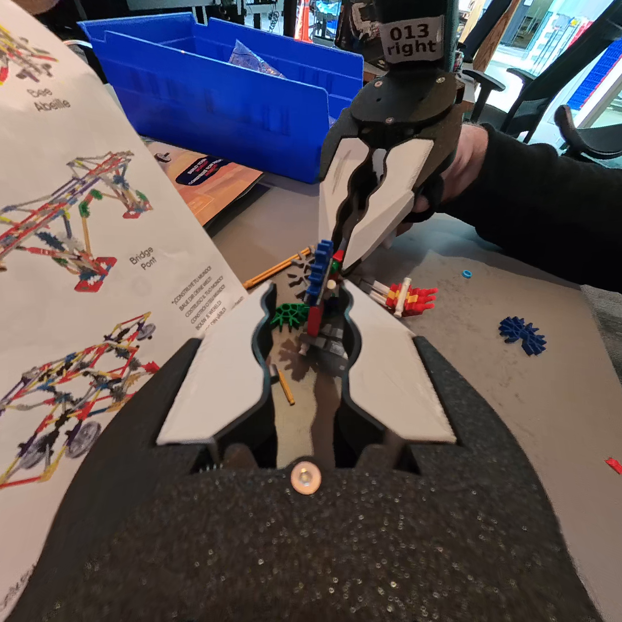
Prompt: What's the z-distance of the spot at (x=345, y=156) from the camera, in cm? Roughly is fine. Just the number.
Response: 19

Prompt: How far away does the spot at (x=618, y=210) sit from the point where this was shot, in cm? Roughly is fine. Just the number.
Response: 24

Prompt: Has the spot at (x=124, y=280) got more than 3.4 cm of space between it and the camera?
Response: Yes.

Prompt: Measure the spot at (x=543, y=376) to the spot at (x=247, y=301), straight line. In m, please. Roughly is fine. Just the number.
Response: 0.25

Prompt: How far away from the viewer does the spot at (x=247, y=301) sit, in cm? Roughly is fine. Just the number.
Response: 11

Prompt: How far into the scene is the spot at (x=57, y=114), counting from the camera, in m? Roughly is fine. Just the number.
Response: 0.07

